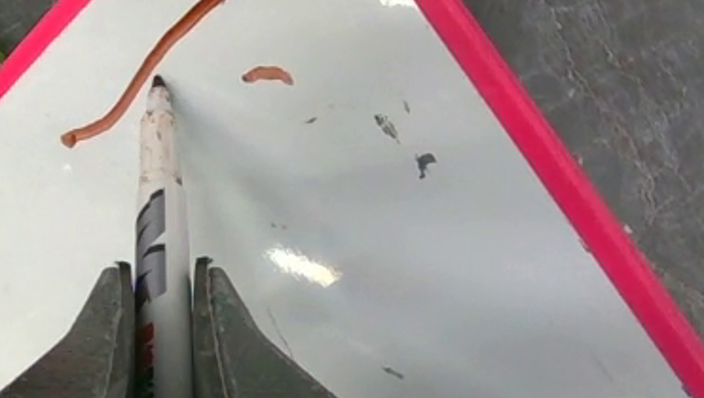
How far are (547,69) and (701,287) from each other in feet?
0.38

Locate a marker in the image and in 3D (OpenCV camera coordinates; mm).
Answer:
(158, 190), at (-36, -2, 151)

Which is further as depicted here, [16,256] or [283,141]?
[16,256]

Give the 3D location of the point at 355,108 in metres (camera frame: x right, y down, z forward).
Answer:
(0.000, -0.018, 0.166)

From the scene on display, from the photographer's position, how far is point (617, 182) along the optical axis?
0.39 metres

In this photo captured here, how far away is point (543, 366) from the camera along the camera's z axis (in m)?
0.17

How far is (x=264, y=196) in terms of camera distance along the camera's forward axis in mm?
178

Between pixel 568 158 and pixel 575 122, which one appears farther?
pixel 575 122

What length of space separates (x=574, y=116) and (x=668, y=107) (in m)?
0.04

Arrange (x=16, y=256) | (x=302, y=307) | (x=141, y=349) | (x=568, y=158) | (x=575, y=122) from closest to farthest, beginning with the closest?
(x=141, y=349) < (x=568, y=158) < (x=302, y=307) < (x=16, y=256) < (x=575, y=122)

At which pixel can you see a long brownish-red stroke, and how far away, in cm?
[185,27], 17.3 cm

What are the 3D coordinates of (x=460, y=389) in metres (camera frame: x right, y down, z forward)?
(0.021, 0.039, 0.175)

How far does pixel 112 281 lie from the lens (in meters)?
0.12

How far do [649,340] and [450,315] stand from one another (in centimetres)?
3.5

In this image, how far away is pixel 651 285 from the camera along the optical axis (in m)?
0.16

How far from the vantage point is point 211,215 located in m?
0.18

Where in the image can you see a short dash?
(266,74)

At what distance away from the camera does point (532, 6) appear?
1.276 ft

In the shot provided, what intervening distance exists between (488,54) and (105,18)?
0.08 meters

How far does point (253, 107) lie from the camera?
173 millimetres
